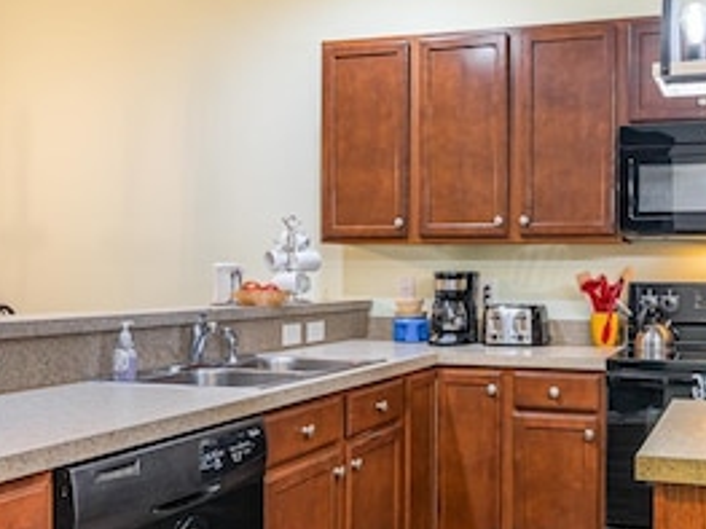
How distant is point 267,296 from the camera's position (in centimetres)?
351

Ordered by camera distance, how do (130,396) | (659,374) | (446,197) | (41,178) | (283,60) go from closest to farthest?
(130,396)
(659,374)
(446,197)
(283,60)
(41,178)

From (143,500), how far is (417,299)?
2.29 metres

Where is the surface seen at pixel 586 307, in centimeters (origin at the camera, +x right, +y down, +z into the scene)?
(112, 21, 378)

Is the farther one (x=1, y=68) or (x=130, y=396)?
(x=1, y=68)

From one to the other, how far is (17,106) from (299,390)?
3.72m

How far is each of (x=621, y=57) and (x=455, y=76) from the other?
76 cm

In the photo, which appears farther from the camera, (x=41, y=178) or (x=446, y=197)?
(x=41, y=178)

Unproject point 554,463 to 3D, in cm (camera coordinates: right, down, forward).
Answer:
(81, 80, 319)

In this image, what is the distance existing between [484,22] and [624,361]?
1.87m

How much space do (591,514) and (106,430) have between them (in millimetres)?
2015

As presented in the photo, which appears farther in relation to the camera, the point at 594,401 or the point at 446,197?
the point at 446,197

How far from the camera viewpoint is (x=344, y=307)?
4098 millimetres

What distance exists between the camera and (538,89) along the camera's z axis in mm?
3524

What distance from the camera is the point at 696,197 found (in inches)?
124

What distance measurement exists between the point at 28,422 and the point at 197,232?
2.89m

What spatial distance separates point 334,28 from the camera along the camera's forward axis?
14.4ft

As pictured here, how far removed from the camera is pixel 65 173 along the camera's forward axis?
530 centimetres

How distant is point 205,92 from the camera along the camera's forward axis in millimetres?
4793

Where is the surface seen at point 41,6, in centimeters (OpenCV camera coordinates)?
(-178, -153, 537)

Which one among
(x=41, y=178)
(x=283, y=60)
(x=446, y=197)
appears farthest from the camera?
(x=41, y=178)

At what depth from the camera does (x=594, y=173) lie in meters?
3.40

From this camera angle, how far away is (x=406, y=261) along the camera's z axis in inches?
166
